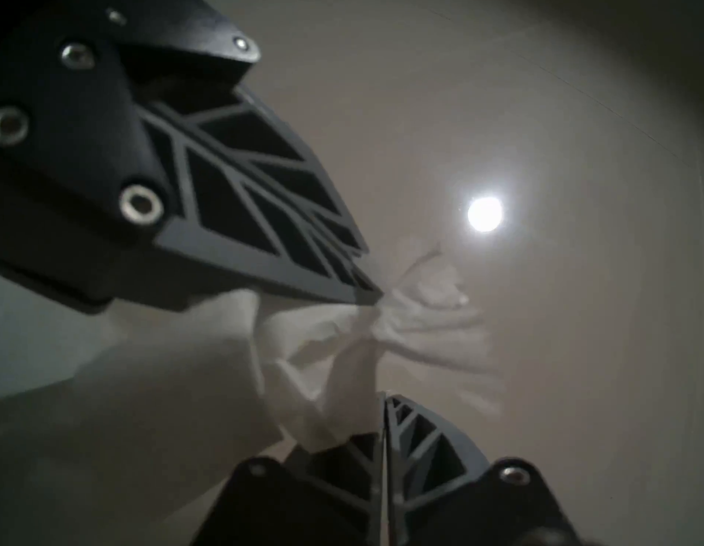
Comparing how far the point at x=41, y=215 and the point at x=333, y=305 are from the camera, the nearer is the point at x=41, y=215.
Comparing how far the point at x=640, y=497 and the point at x=334, y=49 are from the camera, the nearer is the point at x=640, y=497.
Comparing how far the point at x=466, y=93 and the point at x=517, y=271 are from the camera, the nearer is the point at x=517, y=271.
The distance from the point at x=640, y=497 to the point at x=41, y=215 is 8.5 inches.
By my estimate, the point at x=696, y=285 is 8.6 inches from the camera.
The distance from the point at x=333, y=305 to the point at x=517, y=271 is 5.9 inches.
